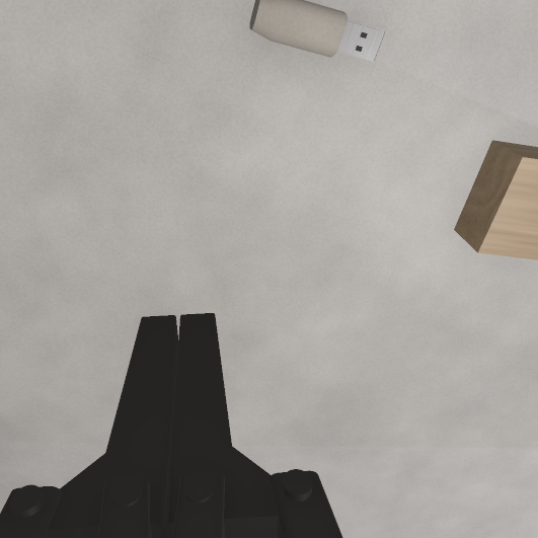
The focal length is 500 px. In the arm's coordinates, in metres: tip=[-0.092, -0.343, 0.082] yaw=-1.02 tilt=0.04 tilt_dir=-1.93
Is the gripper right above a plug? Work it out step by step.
Plug: pixel (312, 27)
Going straight down, the gripper lands at: (182, 236)
Offset right in the picture ~ 0.041 m
Offset up in the picture ~ 0.066 m
Picture right, in the arm's axes = (cos(yaw), sin(yaw)) = (cos(-1.02), sin(-1.02)) = (0.523, -0.852)
Picture up, in the arm's axes = (-sin(yaw), cos(yaw)) = (0.852, 0.523)
Move = offset right * picture right + offset up * picture up = 0.041 * (0.523, -0.852) + 0.066 * (0.852, 0.523) = (0.078, 0.000) m
Goal = tip + move = (-0.092, -0.343) + (0.078, 0.000) = (-0.014, -0.343) m
Distance to move = sqrt(0.078**2 + 0.000**2) = 0.078 m
Lined up (within 0.02 m)? 0.078 >= 0.02, so no
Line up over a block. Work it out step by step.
Block: pixel (528, 205)
Going straight down, the gripper lands at: (182, 236)
Offset right in the picture ~ 0.112 m
Offset up in the picture ~ 0.012 m
Picture right, in the arm's axes = (cos(yaw), sin(yaw)) = (cos(-1.02), sin(-1.02)) = (0.523, -0.852)
Picture up, in the arm's axes = (-sin(yaw), cos(yaw)) = (0.852, 0.523)
Move = offset right * picture right + offset up * picture up = 0.112 * (0.523, -0.852) + 0.012 * (0.852, 0.523) = (0.069, -0.089) m
Goal = tip + move = (-0.092, -0.343) + (0.069, -0.089) = (-0.023, -0.432) m
Distance to move = sqrt(0.069**2 + (-0.089)**2) = 0.113 m
Lined up before the move (within 0.02 m)? 0.113 >= 0.02, so no
